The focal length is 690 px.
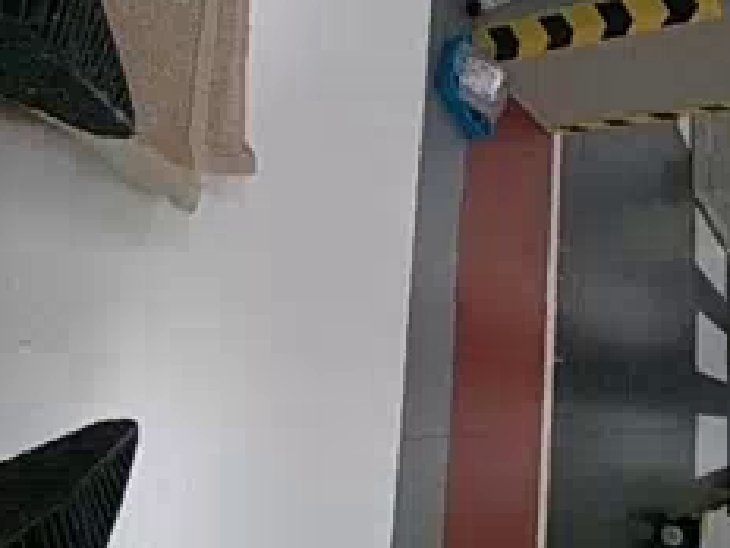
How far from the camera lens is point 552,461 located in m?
2.994

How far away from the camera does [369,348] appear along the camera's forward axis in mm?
448

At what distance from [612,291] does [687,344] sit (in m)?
2.461

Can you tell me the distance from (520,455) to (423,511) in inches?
31.22

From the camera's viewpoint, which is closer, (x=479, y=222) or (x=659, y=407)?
(x=479, y=222)

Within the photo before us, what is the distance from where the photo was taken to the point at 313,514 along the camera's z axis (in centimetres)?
39.5

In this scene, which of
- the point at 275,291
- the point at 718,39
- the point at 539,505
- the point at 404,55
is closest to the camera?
the point at 275,291

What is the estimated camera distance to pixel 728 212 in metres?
7.104

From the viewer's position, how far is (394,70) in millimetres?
489

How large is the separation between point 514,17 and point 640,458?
3.145 meters

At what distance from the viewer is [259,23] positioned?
1.243 feet

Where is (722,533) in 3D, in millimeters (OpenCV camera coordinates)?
(2310, 1679, 4291)

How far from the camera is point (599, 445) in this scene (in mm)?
3578

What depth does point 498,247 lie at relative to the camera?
8.390 ft

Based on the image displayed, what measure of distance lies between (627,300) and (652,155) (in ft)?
4.250

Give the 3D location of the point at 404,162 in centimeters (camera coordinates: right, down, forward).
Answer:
(2.9, -8.1, 49.4)

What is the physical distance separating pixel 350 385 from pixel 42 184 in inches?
8.83

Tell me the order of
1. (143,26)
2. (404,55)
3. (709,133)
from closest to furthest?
(143,26) → (404,55) → (709,133)

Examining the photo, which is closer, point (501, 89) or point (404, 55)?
point (404, 55)

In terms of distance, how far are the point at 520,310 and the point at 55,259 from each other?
258.3 centimetres

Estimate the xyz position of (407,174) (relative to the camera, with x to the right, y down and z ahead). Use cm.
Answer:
(3.1, -7.2, 49.5)

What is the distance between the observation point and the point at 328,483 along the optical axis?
40.9cm

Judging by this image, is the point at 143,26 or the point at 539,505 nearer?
the point at 143,26
